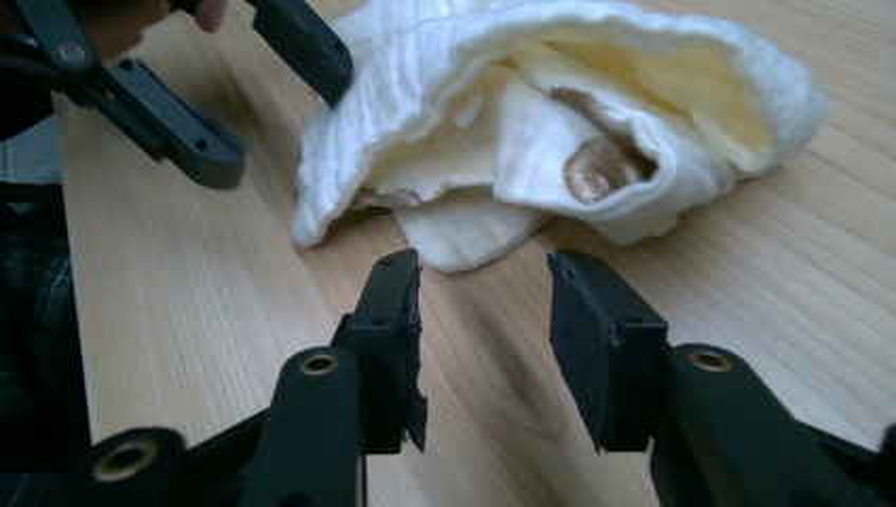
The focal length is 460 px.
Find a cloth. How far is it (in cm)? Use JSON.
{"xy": [550, 117], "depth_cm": 13.4}
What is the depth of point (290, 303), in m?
0.152
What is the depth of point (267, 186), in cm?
18.3
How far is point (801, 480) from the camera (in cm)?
4.7
